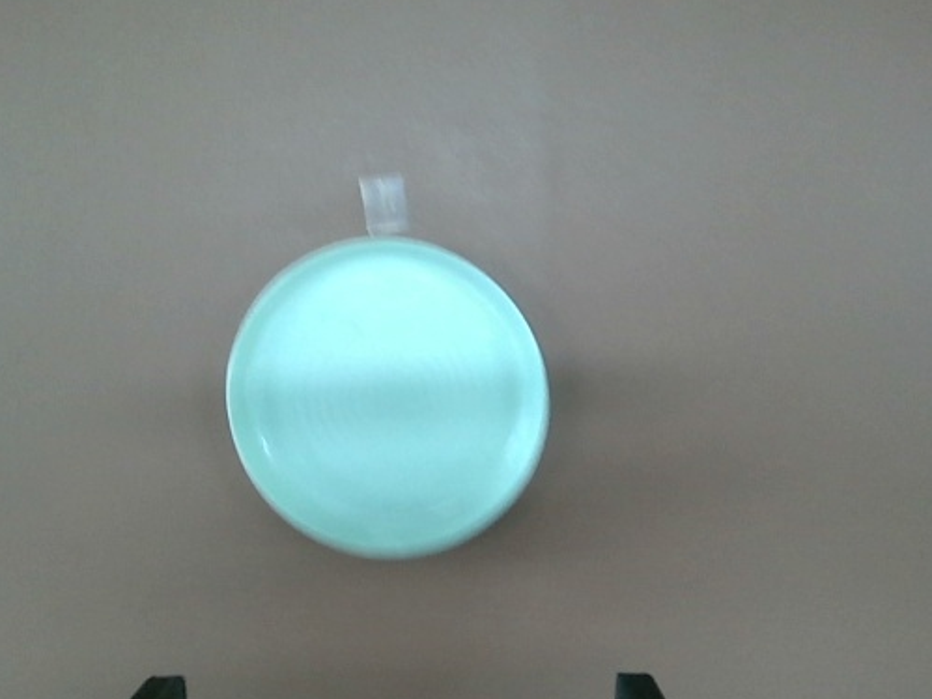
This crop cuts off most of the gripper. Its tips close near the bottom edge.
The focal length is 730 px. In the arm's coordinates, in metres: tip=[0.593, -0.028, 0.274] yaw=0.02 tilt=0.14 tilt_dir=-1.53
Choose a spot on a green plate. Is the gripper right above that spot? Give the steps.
Green plate: pixel (389, 389)
Where the gripper would land: (427, 415)
Gap right in the picture ≈ -0.023 m
Gap up in the picture ≈ 0.016 m
Picture right, in the arm's axes = (cos(yaw), sin(yaw)) = (cos(0.02), sin(0.02)) = (1.000, 0.020)
Picture up, in the arm's axes = (-sin(yaw), cos(yaw)) = (-0.020, 1.000)
Move = gap right · picture right + gap up · picture up = -0.023 · (1.000, 0.020) + 0.016 · (-0.020, 1.000) = (-0.023, 0.016) m
Target = tip + move = (0.593, -0.028) + (-0.023, 0.016) = (0.570, -0.012) m
Length of the move = √((-0.023)² + 0.016²) = 0.028 m
Lined up (within 0.02 m)? 0.028 ≥ 0.02, so no
